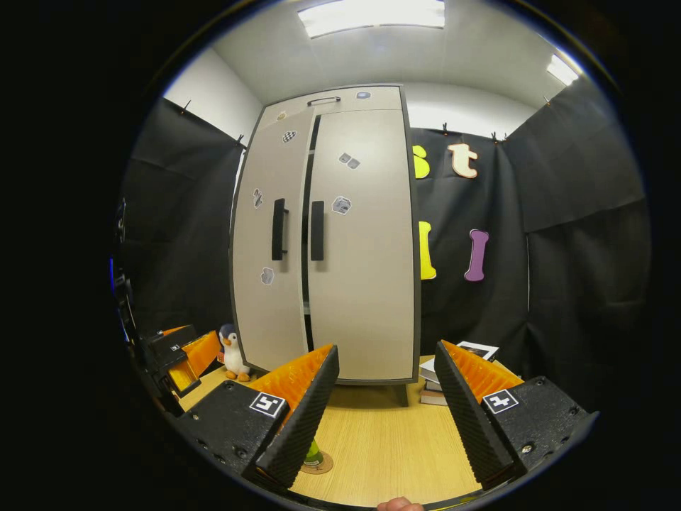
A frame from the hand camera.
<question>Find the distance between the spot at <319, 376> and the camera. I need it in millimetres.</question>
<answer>It's 102 millimetres away.</answer>
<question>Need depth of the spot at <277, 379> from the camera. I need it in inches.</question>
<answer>I'd estimate 3.8 inches.</answer>
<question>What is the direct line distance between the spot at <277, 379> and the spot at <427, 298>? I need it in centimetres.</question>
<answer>roughly 94.0 centimetres</answer>
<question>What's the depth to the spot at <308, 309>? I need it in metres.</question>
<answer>0.412 metres or so.</answer>
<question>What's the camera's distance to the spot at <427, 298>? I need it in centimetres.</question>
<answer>Roughly 91.6 centimetres from the viewpoint.</answer>
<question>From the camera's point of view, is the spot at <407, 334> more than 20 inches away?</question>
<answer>No.</answer>
